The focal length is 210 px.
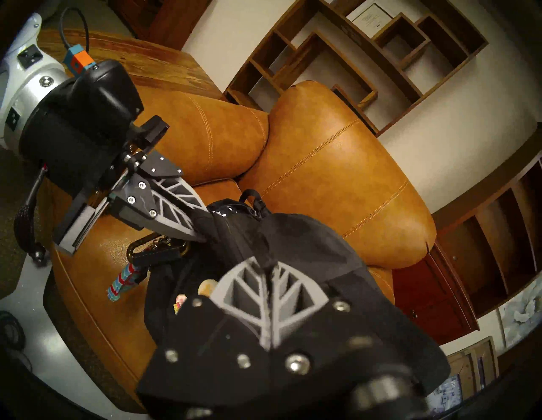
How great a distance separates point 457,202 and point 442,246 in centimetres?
40.9

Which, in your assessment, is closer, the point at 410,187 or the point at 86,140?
the point at 86,140

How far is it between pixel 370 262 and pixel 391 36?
1.548 m

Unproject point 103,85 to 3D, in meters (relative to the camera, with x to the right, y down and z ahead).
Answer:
(-0.090, -0.065, 0.093)

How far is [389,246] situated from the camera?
26.66 inches

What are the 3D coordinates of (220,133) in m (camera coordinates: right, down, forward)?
(-0.129, -0.195, 0.553)

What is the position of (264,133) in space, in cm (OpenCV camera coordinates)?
(-1.3, -26.8, 76.4)

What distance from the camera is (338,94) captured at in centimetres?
132.7

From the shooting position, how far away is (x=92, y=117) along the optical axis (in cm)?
10.3

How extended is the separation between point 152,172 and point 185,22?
2.467 metres

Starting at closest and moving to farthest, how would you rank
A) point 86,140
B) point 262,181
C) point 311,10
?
1. point 86,140
2. point 262,181
3. point 311,10

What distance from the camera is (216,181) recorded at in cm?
64.5

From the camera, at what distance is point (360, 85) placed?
1.454 m

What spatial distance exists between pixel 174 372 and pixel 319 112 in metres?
0.786

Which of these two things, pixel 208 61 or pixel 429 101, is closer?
pixel 429 101

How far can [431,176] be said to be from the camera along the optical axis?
1.406 meters

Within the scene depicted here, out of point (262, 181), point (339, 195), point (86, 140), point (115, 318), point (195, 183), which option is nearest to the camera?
point (86, 140)

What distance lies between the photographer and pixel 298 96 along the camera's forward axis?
748mm

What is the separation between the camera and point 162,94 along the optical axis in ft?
1.441

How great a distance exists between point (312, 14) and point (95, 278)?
6.803ft

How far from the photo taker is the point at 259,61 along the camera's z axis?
5.216 ft

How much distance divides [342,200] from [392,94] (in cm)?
126.7

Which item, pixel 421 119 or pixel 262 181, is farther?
pixel 421 119
